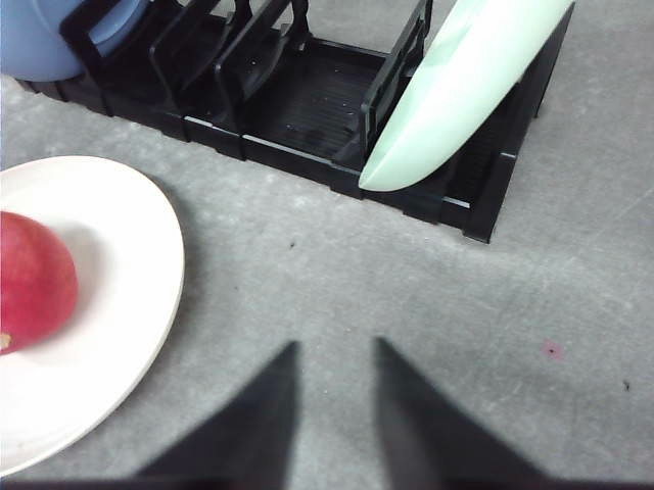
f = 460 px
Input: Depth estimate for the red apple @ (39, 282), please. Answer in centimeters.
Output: 23.9 centimeters
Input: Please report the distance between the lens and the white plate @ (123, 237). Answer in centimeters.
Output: 31.1 centimeters
